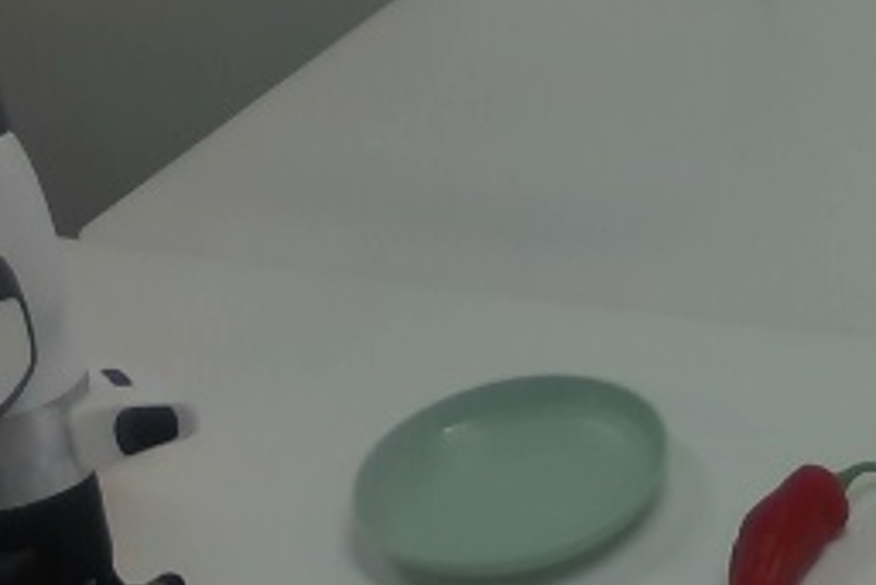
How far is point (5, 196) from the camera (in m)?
0.931
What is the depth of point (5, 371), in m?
0.908
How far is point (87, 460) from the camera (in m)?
0.999
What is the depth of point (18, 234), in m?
0.940
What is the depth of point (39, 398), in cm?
97.0
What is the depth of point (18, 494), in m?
0.981
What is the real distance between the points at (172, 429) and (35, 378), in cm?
8.0
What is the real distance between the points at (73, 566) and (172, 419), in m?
0.086
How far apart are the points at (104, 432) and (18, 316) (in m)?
0.099
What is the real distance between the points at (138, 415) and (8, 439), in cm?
6.7
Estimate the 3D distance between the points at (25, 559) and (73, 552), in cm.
2.3
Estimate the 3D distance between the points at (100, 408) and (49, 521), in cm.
6.0
